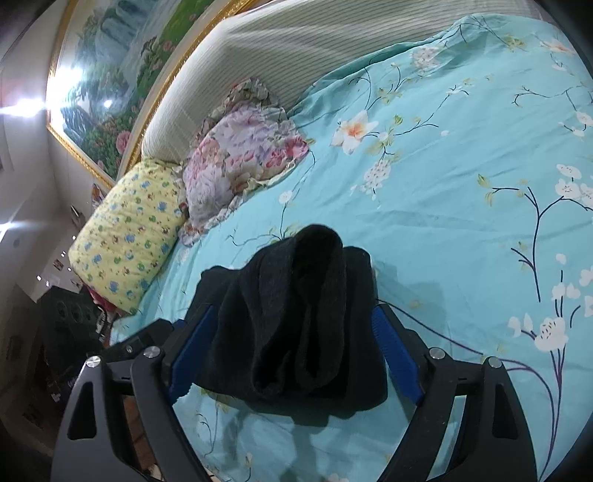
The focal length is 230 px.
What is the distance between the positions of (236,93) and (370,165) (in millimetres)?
405

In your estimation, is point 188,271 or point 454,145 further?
point 188,271

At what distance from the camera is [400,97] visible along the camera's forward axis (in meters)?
0.314

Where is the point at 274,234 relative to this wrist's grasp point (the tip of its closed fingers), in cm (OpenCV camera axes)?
(-3.3, -5.6, 22.5)

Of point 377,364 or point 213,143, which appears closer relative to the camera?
point 377,364

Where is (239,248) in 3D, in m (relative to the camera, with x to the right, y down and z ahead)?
(-0.101, 0.003, 0.413)

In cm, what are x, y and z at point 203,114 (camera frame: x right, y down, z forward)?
(-25.5, -36.8, 52.5)

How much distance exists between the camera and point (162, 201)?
649 millimetres

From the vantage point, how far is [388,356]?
0.089 m

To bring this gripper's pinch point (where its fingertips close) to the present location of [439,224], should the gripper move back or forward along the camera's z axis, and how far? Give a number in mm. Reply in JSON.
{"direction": "forward", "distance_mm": 37}

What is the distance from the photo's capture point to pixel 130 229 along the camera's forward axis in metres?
0.588

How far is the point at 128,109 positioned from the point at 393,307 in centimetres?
124.3

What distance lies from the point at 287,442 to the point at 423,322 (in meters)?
0.152

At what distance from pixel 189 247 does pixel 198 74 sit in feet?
1.614

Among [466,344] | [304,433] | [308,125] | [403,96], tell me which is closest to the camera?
[466,344]

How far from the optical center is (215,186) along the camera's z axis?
0.540 m

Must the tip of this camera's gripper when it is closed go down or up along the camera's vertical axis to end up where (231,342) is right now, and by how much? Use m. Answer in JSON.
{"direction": "down", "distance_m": 0.040}

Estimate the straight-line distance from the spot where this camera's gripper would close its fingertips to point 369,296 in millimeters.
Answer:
57

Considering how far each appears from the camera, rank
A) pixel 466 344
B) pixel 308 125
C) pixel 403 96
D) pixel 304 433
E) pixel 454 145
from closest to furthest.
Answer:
pixel 466 344 → pixel 304 433 → pixel 454 145 → pixel 403 96 → pixel 308 125

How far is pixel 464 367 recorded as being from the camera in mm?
62

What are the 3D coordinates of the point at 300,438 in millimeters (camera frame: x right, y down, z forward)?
(5, 159, 140)

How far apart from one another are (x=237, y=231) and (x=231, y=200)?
0.475 feet

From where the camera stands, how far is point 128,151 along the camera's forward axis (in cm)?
91.2

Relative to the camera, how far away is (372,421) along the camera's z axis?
117 millimetres

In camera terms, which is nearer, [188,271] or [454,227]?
[454,227]

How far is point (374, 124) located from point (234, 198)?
35.8 centimetres

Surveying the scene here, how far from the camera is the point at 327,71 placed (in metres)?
0.400
